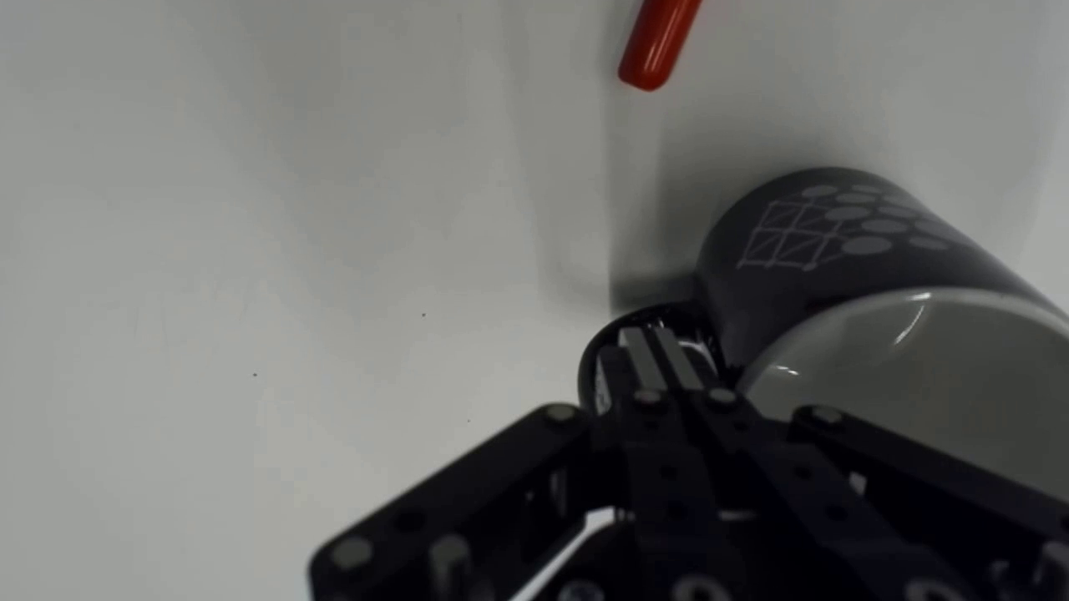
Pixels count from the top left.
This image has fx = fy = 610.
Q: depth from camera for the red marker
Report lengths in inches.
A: 7.5
